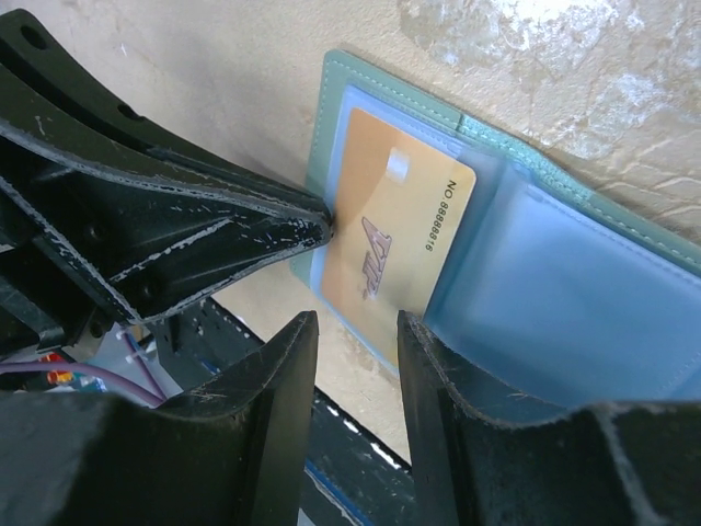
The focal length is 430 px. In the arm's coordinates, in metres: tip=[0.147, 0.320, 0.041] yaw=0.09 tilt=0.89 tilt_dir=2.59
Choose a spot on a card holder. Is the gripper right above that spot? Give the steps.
Card holder: at (565, 295)
Where the gripper would land: (389, 304)
Gap right in the image ≈ 0.060 m
Gap up in the image ≈ 0.024 m
Image right, in the arm's axes = (cos(yaw), sin(yaw)) = (cos(0.09), sin(0.09)) = (0.996, 0.090)
Image up, in the arm's axes = (-sin(yaw), cos(yaw)) = (-0.090, 0.996)
Move = gap right × image right + gap up × image up = 0.060 × (0.996, 0.090) + 0.024 × (-0.090, 0.996) = (0.058, 0.029) m
Target = tip + move = (0.147, 0.320) + (0.058, 0.029) = (0.205, 0.349) m
Distance to move = √(0.058² + 0.029²) = 0.065 m
Lined up (within 0.02 m)? 0.065 ≥ 0.02, so no
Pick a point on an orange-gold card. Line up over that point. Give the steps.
Orange-gold card: at (402, 196)
Where the gripper would land: (389, 304)
Gap right in the image ≈ 0.006 m
Gap up in the image ≈ 0.042 m
Image right, in the arm's axes = (cos(yaw), sin(yaw)) = (cos(0.09), sin(0.09)) = (0.996, 0.090)
Image up, in the arm's axes = (-sin(yaw), cos(yaw)) = (-0.090, 0.996)
Move = gap right × image right + gap up × image up = 0.006 × (0.996, 0.090) + 0.042 × (-0.090, 0.996) = (0.002, 0.042) m
Target = tip + move = (0.147, 0.320) + (0.002, 0.042) = (0.149, 0.362) m
Distance to move = √(0.002² + 0.042²) = 0.042 m
Already lined up (within 0.02 m)? 0.042 ≥ 0.02, so no
